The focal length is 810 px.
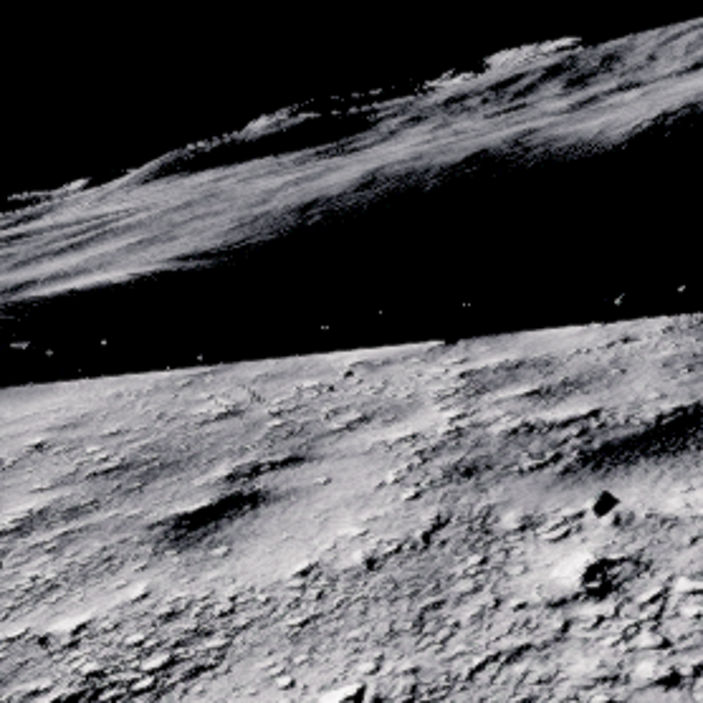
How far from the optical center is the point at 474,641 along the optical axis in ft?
4.41

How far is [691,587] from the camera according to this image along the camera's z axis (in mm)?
1403

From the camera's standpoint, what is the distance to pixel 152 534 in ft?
7.06

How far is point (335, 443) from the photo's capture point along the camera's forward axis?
2.76 meters

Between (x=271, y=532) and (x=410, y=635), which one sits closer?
(x=410, y=635)

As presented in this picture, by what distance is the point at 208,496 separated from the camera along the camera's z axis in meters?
2.41

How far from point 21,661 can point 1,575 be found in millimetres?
567

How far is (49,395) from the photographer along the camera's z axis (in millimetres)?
4342

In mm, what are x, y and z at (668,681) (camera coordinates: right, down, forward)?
(452, 477, 1150)

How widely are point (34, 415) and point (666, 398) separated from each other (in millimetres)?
2899

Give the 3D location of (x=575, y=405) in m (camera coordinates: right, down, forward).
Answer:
(0.73, 0.19, 2.70)

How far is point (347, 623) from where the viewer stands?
4.84ft

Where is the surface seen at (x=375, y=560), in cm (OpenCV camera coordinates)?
(5, 46, 174)

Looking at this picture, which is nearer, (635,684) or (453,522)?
(635,684)

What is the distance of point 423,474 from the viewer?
2271 millimetres

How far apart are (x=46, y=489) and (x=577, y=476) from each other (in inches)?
72.0

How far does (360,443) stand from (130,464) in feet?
2.92

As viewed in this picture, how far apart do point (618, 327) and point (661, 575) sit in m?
2.49

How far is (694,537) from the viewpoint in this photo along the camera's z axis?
5.24 feet

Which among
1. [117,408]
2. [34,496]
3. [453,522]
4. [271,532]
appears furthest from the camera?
[117,408]

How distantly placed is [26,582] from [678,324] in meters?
2.92

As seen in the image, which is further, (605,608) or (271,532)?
(271,532)

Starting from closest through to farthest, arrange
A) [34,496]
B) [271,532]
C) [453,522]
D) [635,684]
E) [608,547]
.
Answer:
[635,684] < [608,547] < [453,522] < [271,532] < [34,496]
